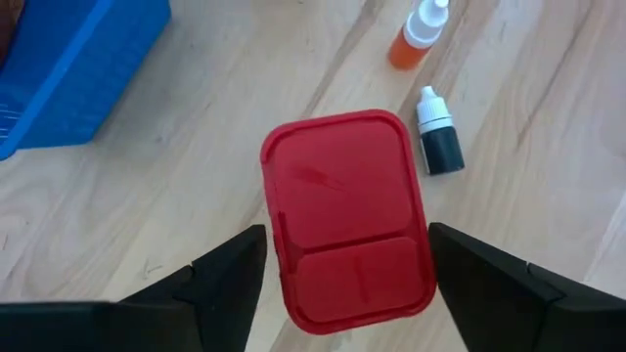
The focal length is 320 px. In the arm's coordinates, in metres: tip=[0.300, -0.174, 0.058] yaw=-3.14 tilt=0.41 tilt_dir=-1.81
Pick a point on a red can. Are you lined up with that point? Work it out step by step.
Red can: at (348, 220)
Going straight down, the gripper lands at: (344, 234)
Offset right in the image ≈ -0.001 m
Offset up in the image ≈ 0.007 m
Image right, in the arm's axes = (cos(yaw), sin(yaw)) = (cos(-3.14), sin(-3.14)) = (-1.000, -0.002)
Image up, in the arm's axes = (-sin(yaw), cos(yaw)) = (0.002, -1.000)
Move = offset right * image right + offset up * image up = -0.001 * (-1.000, -0.002) + 0.007 * (0.002, -1.000) = (0.001, -0.007) m
New position = tip + move = (0.300, -0.174) + (0.001, -0.007) = (0.301, -0.181) m
Length of the move = sqrt(0.001^2 + (-0.007)^2) = 0.007 m
Lined up (within 0.02 m)? 0.007 < 0.02, so yes
